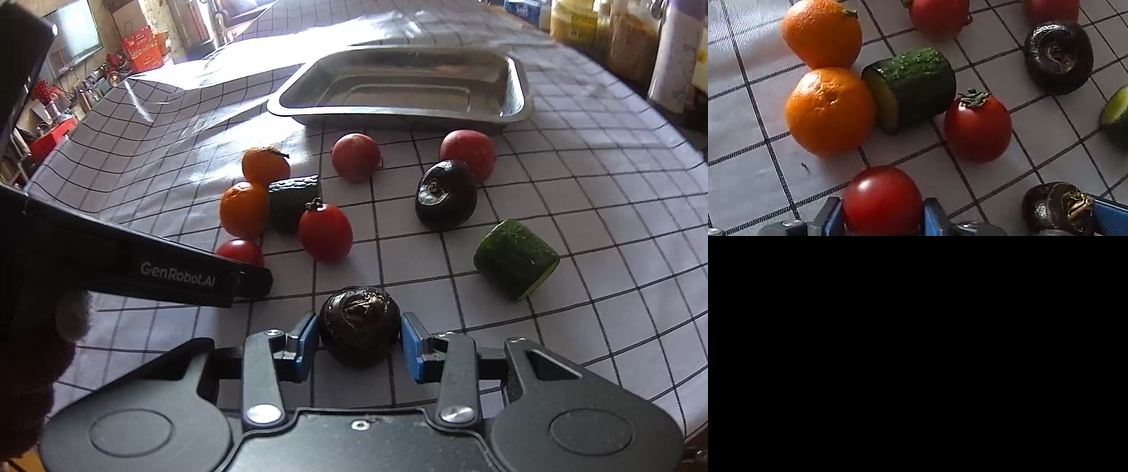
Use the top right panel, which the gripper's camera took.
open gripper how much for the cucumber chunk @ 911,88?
39 mm.
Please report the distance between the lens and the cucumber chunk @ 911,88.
164 mm.
